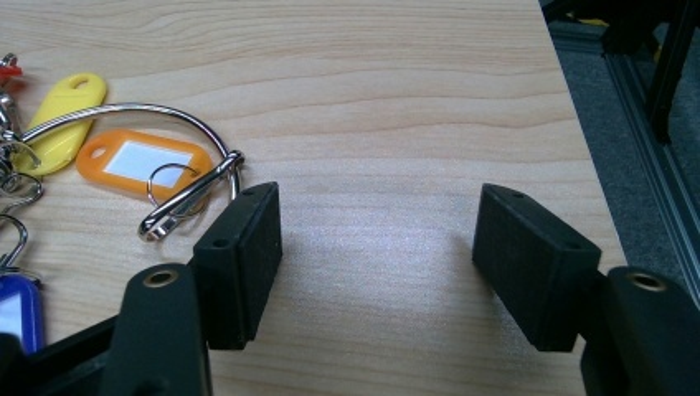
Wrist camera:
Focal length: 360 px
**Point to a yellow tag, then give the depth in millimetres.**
column 73, row 139, 123 mm

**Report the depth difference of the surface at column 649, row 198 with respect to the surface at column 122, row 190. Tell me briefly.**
My estimate is 680 mm.

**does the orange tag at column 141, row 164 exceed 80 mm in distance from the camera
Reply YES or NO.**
YES

